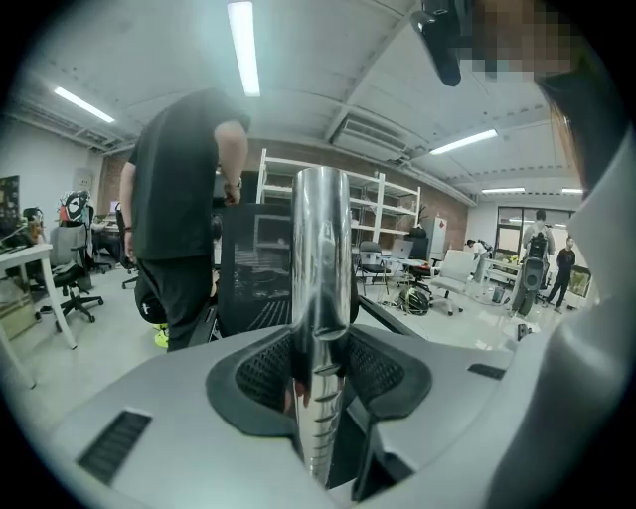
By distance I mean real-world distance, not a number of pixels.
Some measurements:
pixel (414, 279) / pixel (358, 130) distance: 3.2 m
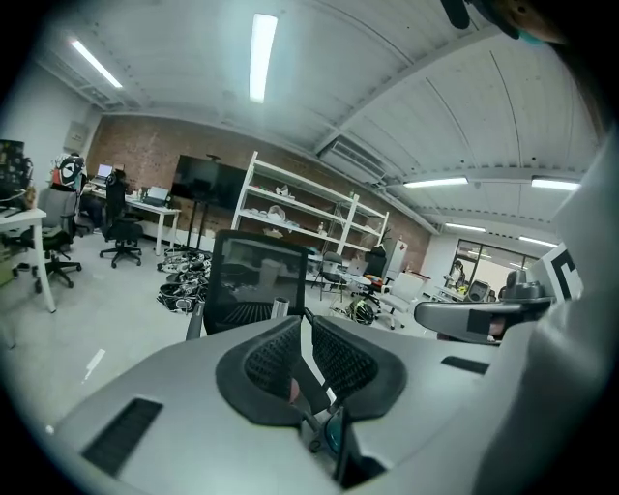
pixel (331, 226) / pixel (309, 287) distance: 1.6 m
